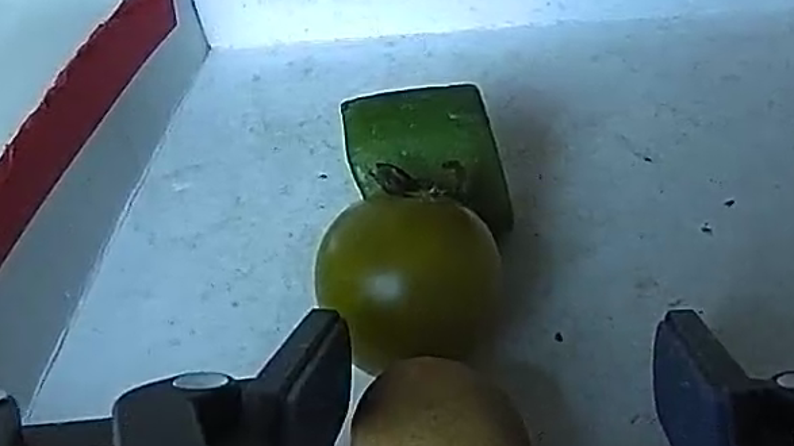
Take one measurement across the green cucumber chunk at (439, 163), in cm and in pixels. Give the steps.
True span ≈ 2.9 cm
Endpoints: (352, 173), (500, 157)
Apparent span = √((500 − 352)² + (173 − 157)²) = 149 px
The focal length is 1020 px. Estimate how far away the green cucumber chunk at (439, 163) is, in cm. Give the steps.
Distance = focal length × true span / apparent span = 1020 × 2.9 / 149 = 19.9 cm
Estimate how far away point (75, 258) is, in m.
0.215
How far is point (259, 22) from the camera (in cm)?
28.5
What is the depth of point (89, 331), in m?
0.204
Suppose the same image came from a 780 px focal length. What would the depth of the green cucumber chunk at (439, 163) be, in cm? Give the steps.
Distance = focal length × true span / apparent span = 780 × 2.9 / 149 = 15.2 cm
